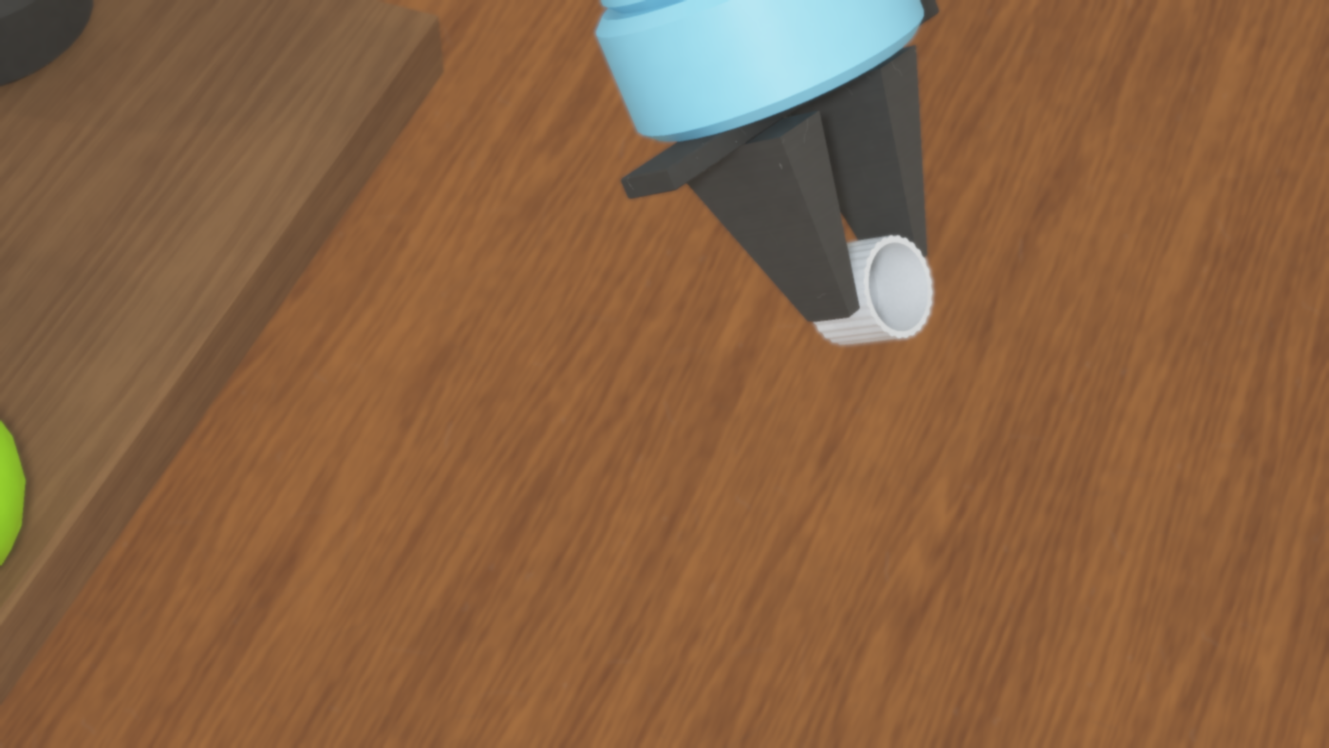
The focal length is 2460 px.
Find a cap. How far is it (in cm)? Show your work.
Location: (884, 292)
Edges: (865, 240), (877, 341)
Size in the image = √((877 − 865)² + (341 − 240)²) = 102 px
Physical size ≈ 2.7 cm
Distance from the camera = focal length × physical size / size in the image = 2460 × 2.7 / 102 = 65.1 cm
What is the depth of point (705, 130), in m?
0.616
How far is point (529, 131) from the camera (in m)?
2.056
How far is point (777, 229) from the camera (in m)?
0.636
